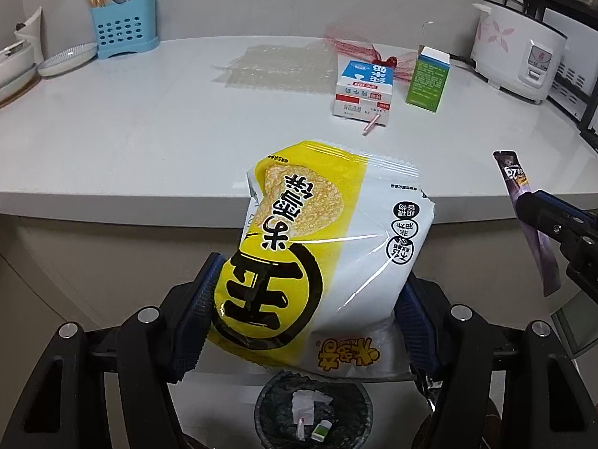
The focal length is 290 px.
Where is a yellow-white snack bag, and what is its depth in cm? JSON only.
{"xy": [325, 249], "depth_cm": 9.5}
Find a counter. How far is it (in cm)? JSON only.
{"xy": [124, 139], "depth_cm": 28.1}
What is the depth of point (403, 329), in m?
0.085
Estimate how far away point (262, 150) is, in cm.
27.8
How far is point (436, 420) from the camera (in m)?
0.040
